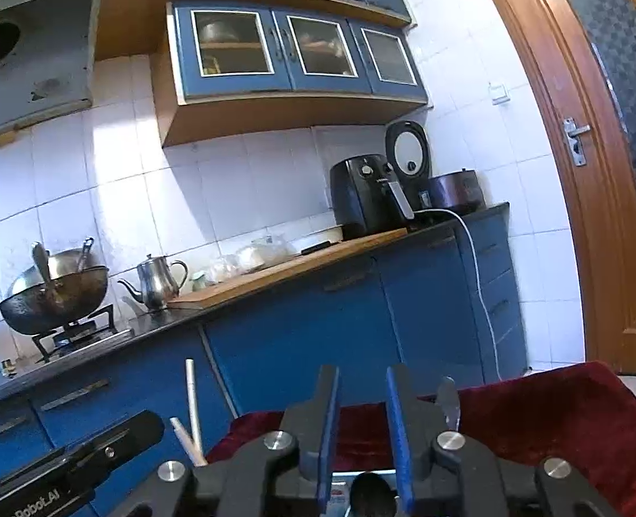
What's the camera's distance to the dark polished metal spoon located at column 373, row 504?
about 0.174 metres

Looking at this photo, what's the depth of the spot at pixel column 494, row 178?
about 1.322 metres

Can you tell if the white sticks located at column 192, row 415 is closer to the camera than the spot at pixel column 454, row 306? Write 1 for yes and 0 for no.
1

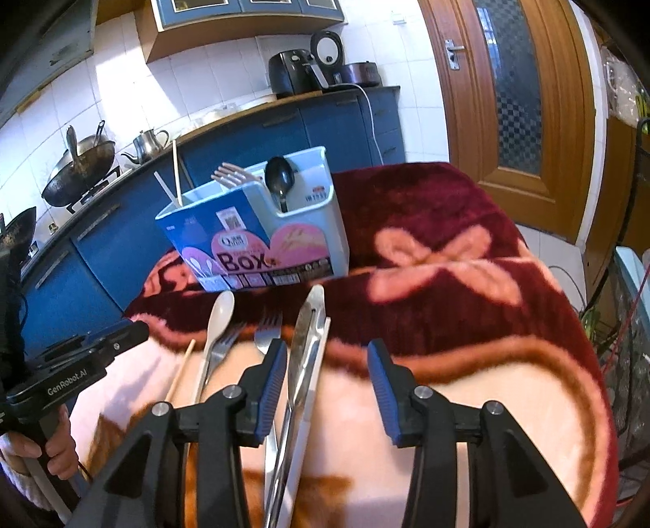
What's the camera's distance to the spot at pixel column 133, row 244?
about 0.519 metres

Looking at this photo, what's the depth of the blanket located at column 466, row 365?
about 0.142 metres

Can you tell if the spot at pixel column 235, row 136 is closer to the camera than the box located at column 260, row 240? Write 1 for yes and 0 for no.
0

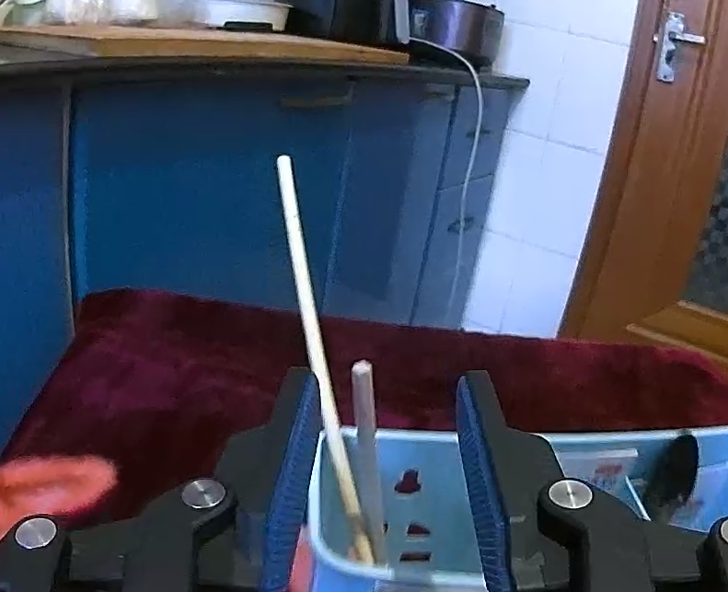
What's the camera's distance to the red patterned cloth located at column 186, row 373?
about 0.383 metres

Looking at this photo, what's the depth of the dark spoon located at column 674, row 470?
about 0.196 metres

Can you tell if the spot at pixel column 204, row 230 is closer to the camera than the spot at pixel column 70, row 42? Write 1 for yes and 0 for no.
0

